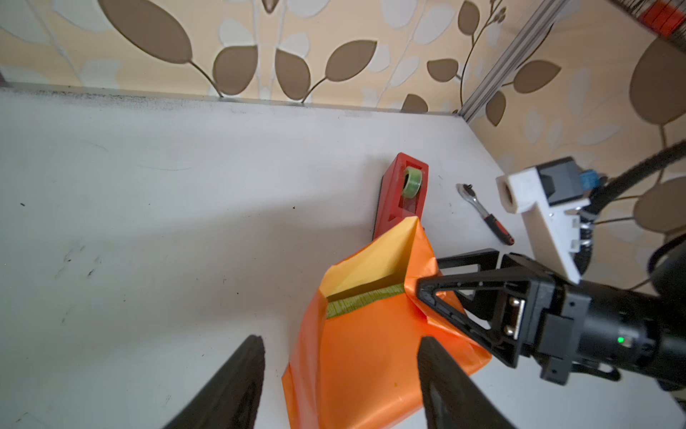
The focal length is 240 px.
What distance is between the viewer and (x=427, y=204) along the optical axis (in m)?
0.463

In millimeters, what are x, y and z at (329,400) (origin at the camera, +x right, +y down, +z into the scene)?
(-8, 114, 156)

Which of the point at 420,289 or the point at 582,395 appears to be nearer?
the point at 420,289

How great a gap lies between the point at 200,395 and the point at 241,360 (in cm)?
1.4

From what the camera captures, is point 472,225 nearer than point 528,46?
Yes

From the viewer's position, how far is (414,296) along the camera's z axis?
206 millimetres

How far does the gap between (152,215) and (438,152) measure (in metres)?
0.560

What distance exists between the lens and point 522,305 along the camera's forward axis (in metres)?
0.173

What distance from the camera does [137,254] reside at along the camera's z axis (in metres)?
0.270

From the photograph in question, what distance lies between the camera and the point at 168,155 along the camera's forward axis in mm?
345

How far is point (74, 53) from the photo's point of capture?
34.2 cm

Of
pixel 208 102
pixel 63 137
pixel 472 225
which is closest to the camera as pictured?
pixel 63 137

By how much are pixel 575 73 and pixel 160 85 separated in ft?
2.770

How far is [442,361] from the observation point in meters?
0.077

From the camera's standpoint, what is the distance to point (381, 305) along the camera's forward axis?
0.664 feet

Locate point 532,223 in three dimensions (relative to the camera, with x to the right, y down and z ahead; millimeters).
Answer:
(160, 7, 200)

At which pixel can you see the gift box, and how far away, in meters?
(363,302), 0.204 meters

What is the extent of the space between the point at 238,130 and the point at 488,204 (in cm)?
52.9
